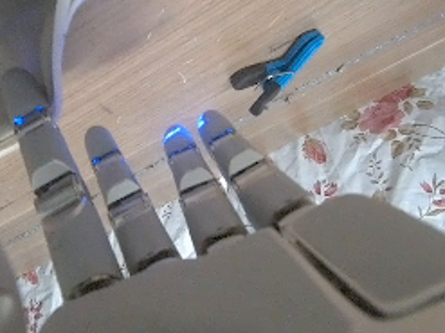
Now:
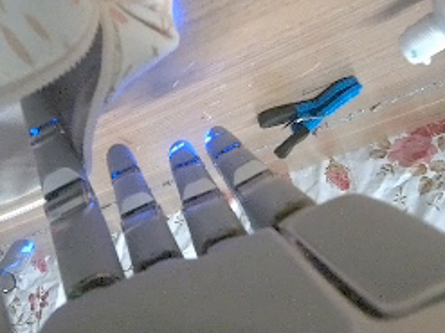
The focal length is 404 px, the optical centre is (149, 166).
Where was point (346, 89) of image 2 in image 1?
[311, 40]
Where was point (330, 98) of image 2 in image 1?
[296, 52]
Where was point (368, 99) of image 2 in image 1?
[332, 59]
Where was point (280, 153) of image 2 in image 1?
[254, 111]
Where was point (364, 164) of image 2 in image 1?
[338, 136]
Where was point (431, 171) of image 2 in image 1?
[401, 135]
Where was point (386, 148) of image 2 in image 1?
[356, 119]
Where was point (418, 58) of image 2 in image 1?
out of view
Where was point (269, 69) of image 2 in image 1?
[235, 19]
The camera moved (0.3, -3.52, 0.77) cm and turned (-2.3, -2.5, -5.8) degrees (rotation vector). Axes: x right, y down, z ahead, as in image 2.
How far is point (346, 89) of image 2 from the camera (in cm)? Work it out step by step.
Same point in image 1: (311, 40)
Lens distortion: small, but non-square pixels can throw off triangulation
Depth ≈ 28.9 cm
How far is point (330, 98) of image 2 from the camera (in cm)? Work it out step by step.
Same point in image 1: (296, 52)
Lens distortion: small, but non-square pixels can throw off triangulation
Depth ≈ 30.0 cm
